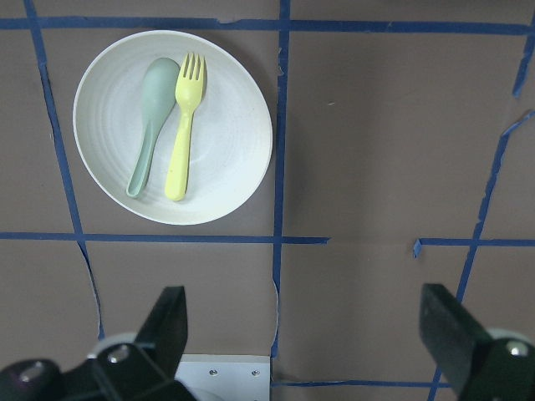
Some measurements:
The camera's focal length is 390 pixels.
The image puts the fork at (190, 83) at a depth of 0.375 metres.
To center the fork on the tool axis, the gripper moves 0.098 metres to the left and 0.103 metres up.
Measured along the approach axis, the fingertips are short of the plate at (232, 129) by 0.266 metres.
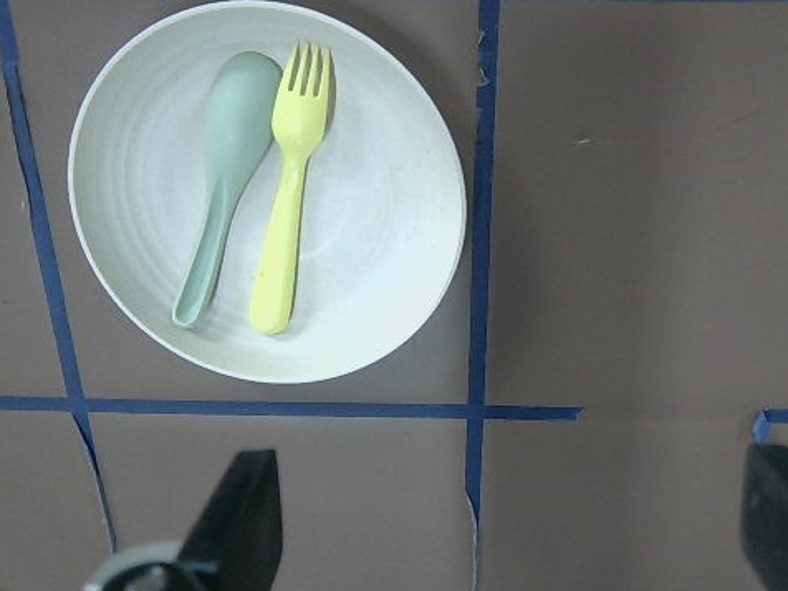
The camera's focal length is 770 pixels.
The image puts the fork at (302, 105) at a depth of 0.373 metres.
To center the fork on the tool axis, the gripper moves 0.090 metres to the left and 0.075 metres up.
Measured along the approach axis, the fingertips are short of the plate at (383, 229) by 0.259 metres.
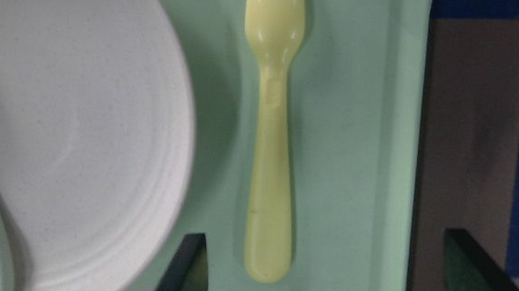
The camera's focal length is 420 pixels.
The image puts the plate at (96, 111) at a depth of 0.198 metres.
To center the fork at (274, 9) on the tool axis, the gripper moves 0.020 metres to the left and 0.091 metres up.
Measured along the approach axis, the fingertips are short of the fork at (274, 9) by 0.039 metres.
